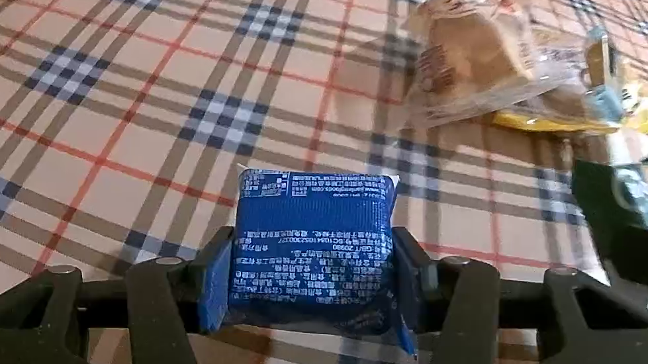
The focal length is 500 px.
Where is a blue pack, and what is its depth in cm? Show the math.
Location: (312, 263)
Endpoints: (307, 330), (324, 172)
Span in pixels = √((324 - 307)² + (330 - 172)²) = 159 px
True span ≈ 4.5 cm
Distance from the camera = focal length × true span / span in pixels = 500 × 4.5 / 159 = 14.2 cm
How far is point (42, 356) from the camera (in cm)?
6.0
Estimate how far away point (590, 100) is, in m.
0.27
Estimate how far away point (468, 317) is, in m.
0.08
